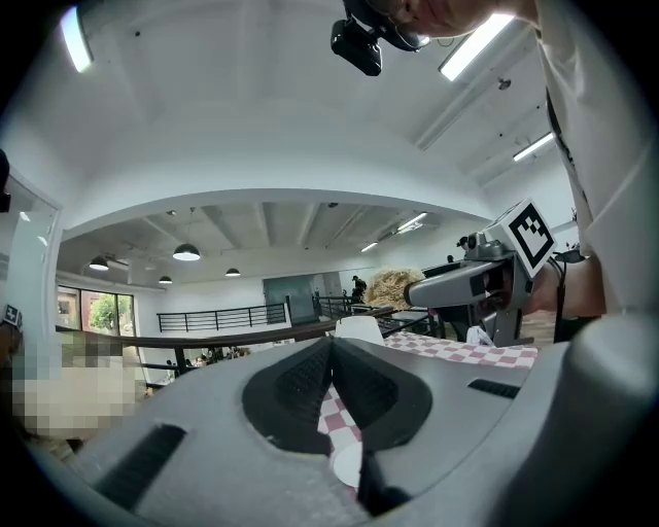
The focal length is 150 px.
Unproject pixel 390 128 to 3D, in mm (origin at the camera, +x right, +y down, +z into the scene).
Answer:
(1042, -2316, 2094)

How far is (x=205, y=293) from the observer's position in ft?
18.20

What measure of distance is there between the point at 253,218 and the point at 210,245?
2459mm

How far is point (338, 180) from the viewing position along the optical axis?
4.897 feet

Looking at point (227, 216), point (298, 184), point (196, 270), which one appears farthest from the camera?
point (196, 270)

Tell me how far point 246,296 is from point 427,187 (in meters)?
7.07

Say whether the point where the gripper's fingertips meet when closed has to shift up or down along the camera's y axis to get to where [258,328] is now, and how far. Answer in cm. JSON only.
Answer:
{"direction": "down", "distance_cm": 281.0}

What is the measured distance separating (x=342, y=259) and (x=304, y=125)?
6.45 metres

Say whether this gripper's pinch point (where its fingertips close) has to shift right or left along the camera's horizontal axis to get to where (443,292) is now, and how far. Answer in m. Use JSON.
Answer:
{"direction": "right", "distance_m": 0.091}

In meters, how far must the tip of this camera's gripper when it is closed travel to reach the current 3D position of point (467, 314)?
0.17

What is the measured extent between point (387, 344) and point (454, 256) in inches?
213.72

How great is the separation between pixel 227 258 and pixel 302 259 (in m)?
3.35

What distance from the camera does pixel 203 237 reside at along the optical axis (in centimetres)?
448.1

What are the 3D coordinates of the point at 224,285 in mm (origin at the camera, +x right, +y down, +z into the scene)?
(-4500, 999, 5915)

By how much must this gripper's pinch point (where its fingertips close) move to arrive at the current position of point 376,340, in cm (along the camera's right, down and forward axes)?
(15.3, 21.8, 38.9)

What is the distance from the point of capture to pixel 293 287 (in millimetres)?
7063

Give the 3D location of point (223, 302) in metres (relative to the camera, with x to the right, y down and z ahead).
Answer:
(-4.509, 1.693, 5.785)

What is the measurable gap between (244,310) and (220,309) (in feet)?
3.39

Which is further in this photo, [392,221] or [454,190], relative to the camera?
[392,221]

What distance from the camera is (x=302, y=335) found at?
1129 mm

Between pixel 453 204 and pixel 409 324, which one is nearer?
pixel 409 324

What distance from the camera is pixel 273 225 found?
519.8 centimetres

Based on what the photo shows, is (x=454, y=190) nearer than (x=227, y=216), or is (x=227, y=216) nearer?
(x=454, y=190)

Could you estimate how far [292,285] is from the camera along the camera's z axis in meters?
7.06

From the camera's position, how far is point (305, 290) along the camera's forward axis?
283.72 inches

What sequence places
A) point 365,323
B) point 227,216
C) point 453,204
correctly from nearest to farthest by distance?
point 365,323, point 453,204, point 227,216

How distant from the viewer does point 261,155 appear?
1.29 meters
